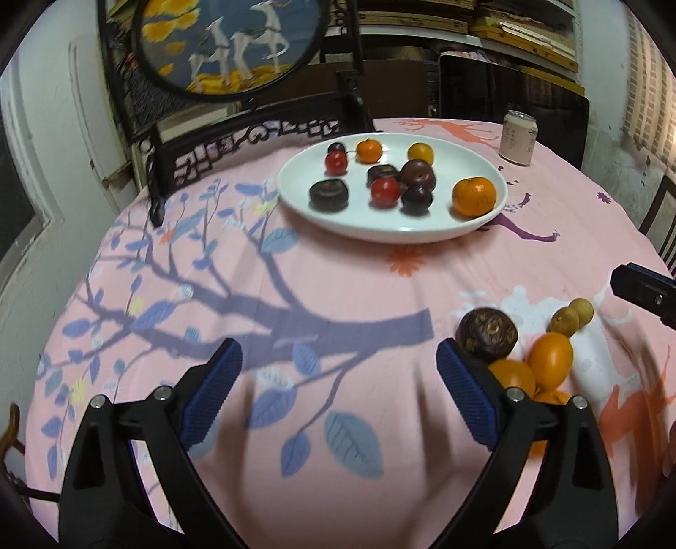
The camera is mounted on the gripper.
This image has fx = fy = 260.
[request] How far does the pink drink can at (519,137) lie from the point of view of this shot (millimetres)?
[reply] 313 mm
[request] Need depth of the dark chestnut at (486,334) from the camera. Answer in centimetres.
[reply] 13.4 cm
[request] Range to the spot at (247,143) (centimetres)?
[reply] 36.9 cm
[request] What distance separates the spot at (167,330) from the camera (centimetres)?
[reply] 17.6 cm
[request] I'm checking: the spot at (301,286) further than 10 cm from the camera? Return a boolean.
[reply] True
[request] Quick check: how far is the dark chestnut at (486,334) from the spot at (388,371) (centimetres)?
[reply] 6.4 cm
